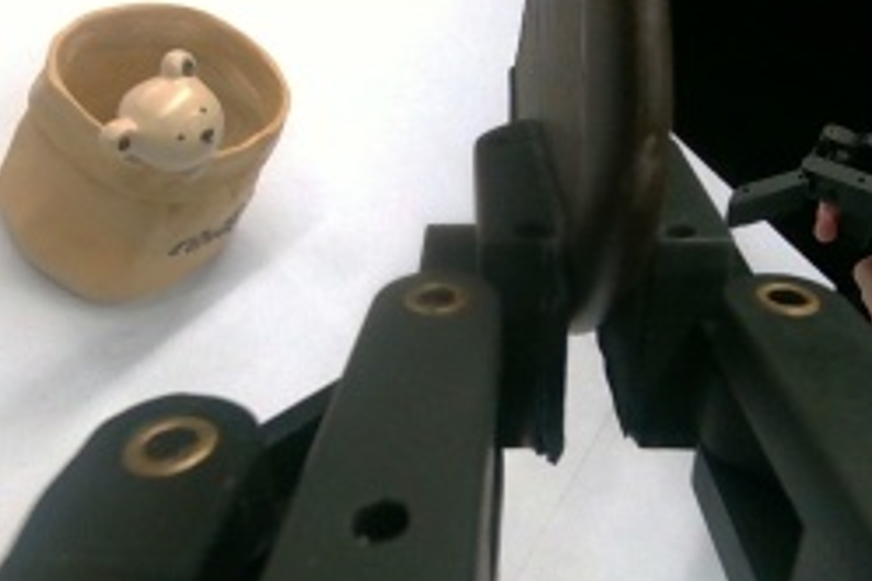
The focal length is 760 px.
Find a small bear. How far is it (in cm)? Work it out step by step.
Position in the image: (162, 117)
Edge pixels: (134, 161), (206, 89)
Size in pixels = √((206 - 134)² + (161 - 89)²) = 102 px
True size ≈ 2.8 cm
Distance from the camera = focal length × true size / size in pixels = 760 × 2.8 / 102 = 20.9 cm
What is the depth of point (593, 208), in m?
0.081
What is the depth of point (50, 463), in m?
0.235
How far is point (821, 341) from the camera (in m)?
0.075
